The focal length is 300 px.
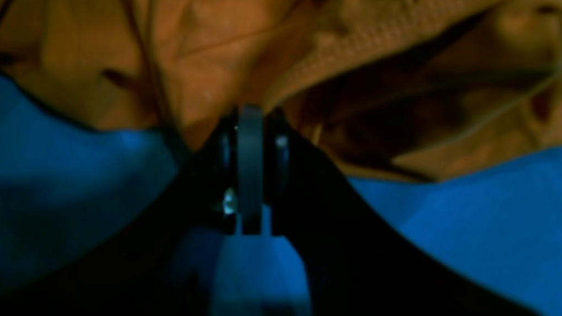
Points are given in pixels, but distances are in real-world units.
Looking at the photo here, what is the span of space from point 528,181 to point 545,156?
1.3cm

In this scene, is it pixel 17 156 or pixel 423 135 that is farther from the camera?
pixel 17 156

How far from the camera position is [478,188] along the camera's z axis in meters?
0.133

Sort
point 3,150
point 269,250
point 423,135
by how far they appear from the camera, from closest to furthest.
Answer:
point 423,135
point 269,250
point 3,150

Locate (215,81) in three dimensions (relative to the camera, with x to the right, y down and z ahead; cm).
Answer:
(-3.0, -3.5, 13.4)

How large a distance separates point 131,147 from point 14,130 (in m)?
0.087

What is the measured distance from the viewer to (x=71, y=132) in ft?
0.564

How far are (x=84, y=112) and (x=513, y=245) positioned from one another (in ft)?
0.675

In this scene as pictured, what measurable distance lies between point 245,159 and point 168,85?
6.2 cm

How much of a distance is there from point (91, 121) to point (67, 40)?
44 millimetres

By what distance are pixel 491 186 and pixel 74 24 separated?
20.1 cm

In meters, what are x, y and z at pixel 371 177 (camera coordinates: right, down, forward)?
(0.038, 0.008, 0.133)

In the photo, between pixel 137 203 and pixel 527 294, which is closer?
pixel 527 294

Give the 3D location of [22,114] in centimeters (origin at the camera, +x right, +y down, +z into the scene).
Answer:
(-16.5, -2.8, 18.0)

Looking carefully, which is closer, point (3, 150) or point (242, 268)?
point (242, 268)

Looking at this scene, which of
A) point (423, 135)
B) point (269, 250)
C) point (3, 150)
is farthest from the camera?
point (3, 150)

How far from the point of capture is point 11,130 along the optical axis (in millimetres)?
180

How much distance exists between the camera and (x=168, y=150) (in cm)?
16.2

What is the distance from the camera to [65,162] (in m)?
0.169

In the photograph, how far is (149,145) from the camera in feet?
0.537

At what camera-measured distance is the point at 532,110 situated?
113 mm

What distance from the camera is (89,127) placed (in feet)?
0.553

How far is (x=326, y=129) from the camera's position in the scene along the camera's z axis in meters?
0.132
